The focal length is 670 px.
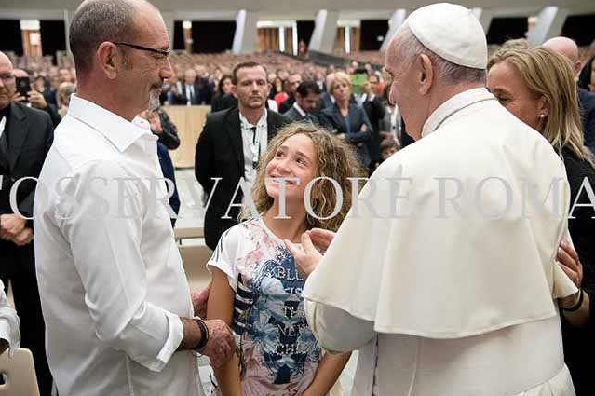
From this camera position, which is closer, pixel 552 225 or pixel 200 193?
pixel 552 225

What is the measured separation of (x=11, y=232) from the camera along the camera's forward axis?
3.66 meters

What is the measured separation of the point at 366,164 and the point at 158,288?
528 centimetres

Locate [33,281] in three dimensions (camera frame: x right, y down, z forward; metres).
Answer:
(-1.57, 0.50, 3.98)

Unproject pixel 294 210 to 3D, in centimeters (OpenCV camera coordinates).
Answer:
(-1, 4, 233)

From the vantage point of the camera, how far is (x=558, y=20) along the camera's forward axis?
3180 cm

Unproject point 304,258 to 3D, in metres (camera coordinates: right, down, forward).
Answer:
(0.02, 0.17, 1.87)

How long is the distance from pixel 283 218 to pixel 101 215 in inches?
33.9

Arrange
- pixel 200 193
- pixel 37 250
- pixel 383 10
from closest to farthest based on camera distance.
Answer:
pixel 37 250 → pixel 200 193 → pixel 383 10

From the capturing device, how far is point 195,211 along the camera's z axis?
8285mm

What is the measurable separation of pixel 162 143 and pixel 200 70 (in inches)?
522

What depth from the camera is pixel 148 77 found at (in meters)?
1.83

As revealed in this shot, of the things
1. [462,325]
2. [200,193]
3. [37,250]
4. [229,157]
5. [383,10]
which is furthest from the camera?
[383,10]

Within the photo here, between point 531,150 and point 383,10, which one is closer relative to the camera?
point 531,150

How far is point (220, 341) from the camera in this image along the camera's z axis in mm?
1880

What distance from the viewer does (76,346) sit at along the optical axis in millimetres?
1788

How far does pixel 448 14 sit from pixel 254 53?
3014 centimetres

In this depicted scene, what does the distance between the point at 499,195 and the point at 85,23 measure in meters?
1.14

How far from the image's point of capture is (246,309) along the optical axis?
2.24 m

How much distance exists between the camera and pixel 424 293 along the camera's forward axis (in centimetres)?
153

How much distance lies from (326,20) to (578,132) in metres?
29.6

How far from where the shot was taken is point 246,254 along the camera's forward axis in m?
2.24

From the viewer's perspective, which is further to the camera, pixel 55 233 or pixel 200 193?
pixel 200 193
